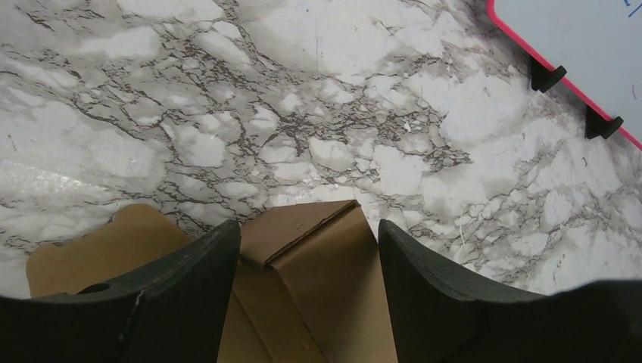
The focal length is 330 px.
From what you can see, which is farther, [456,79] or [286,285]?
[456,79]

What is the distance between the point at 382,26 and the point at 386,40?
0.013 metres

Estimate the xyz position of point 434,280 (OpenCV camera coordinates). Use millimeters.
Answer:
(27, 24, 80)

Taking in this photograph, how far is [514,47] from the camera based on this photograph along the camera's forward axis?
0.382 m

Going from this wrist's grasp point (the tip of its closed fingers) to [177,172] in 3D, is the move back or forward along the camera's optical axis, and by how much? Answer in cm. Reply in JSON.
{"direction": "forward", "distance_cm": 4.4}

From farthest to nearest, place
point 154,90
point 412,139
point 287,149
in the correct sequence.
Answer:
point 412,139, point 287,149, point 154,90

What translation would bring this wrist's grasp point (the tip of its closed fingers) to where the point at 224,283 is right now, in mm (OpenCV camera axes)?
(-30, 18, -26)

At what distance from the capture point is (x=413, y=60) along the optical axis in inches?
11.68

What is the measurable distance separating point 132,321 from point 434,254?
0.266 feet

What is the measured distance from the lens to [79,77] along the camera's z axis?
172 millimetres

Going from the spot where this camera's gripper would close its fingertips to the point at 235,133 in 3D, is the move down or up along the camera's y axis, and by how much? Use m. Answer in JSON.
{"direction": "up", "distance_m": 0.052}

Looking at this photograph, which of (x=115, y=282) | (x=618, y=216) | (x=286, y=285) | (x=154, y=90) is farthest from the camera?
(x=618, y=216)

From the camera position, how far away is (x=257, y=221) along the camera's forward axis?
203mm

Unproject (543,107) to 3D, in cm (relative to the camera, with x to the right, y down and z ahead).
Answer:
(27.4, -9.8, 40.6)

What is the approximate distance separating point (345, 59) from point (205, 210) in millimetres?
157

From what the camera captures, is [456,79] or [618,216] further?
[618,216]

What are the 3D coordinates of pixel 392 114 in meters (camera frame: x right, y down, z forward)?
(0.058, -0.061, 0.280)

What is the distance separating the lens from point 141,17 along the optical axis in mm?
188

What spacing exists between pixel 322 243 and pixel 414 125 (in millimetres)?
195

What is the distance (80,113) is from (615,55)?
516 millimetres

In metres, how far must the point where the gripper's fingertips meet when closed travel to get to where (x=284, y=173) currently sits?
0.086

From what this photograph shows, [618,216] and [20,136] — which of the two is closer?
[20,136]

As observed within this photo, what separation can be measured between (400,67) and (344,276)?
21.6 centimetres

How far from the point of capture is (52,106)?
0.166 meters

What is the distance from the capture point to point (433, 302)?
0.077 m

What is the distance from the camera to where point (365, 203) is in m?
0.260

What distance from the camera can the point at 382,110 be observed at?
10.81 inches
